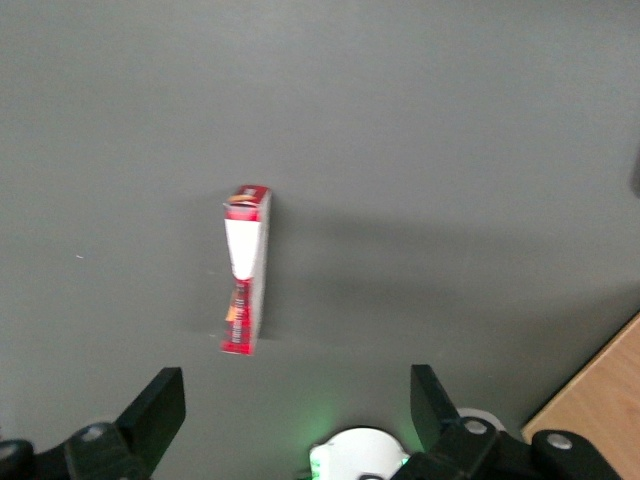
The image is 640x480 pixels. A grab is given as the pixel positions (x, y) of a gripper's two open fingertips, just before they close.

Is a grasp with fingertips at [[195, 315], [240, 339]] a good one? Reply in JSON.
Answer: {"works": false, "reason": "finger_hits_object"}

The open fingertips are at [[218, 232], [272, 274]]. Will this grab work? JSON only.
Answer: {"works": true}

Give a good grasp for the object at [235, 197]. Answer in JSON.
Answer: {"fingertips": [[224, 266], [271, 293]]}

